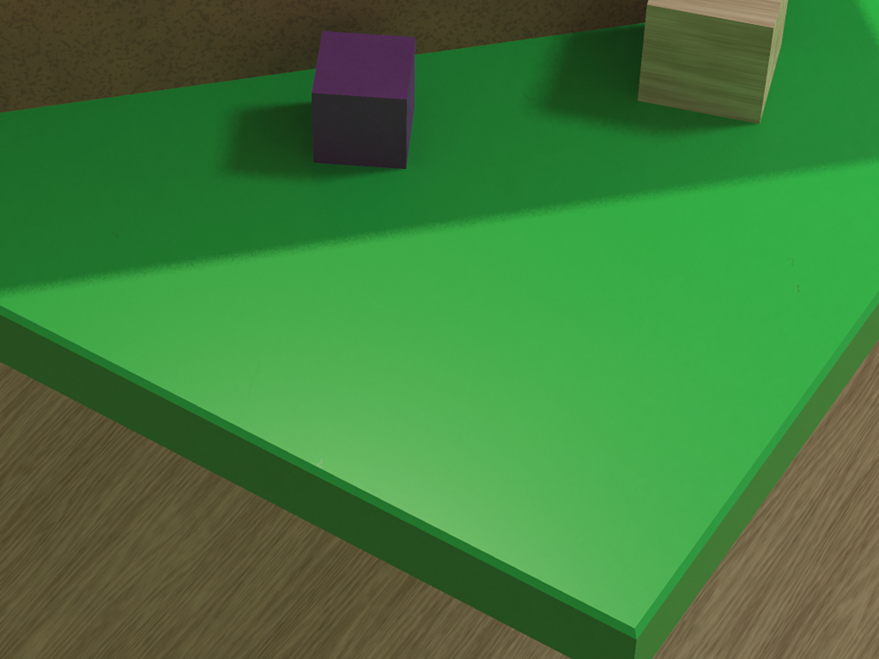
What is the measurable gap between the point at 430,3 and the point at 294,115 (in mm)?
65

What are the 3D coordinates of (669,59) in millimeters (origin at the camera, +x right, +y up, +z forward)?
(82, 97, 905)

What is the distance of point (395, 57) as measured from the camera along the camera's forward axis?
887 millimetres

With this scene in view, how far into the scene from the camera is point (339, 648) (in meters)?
1.581

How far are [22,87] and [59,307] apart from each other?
10.2 cm

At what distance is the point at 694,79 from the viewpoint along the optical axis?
909 millimetres

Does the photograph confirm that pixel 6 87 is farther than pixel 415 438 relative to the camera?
Yes

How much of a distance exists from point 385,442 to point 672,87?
192 millimetres

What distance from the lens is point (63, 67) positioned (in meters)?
0.905

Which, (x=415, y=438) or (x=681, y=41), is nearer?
(x=415, y=438)

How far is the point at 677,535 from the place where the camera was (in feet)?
2.577

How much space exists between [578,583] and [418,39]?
25.1cm

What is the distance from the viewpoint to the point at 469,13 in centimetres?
93.0

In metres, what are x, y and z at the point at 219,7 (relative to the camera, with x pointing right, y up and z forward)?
(-0.079, 0.115, 0.901)

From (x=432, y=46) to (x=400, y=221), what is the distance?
91 millimetres

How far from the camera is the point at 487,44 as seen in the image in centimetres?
94.3

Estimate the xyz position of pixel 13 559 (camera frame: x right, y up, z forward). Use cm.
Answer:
(-27.5, -14.8, 162.5)

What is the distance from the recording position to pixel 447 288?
856 millimetres

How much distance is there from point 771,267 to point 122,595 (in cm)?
82.8

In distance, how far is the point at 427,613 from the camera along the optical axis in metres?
1.601
